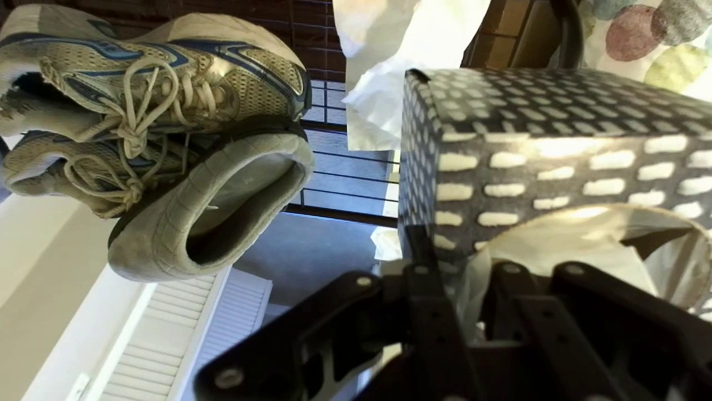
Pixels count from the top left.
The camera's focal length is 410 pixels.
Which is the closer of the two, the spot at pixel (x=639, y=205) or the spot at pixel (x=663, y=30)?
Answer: spot at pixel (x=639, y=205)
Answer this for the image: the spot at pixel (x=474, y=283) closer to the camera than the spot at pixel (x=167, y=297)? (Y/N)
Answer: Y
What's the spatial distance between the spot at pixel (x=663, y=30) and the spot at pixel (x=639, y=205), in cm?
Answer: 116.8
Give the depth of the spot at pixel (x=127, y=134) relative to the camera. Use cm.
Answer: 30.7
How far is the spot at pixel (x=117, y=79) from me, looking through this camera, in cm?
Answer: 30.4
